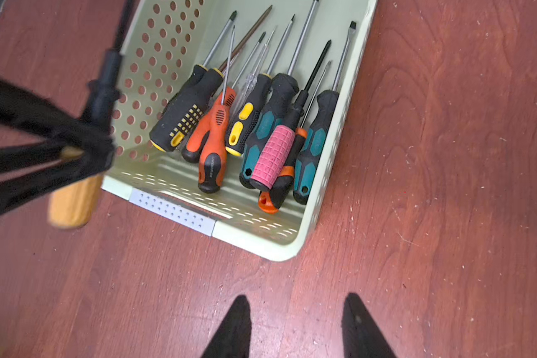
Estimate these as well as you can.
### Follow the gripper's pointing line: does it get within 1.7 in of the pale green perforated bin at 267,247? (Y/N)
N

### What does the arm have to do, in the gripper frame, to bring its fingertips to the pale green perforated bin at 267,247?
left by 1.0 in, down by 1.9 in, forward by 3.1 in

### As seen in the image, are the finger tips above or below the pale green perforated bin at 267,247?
below

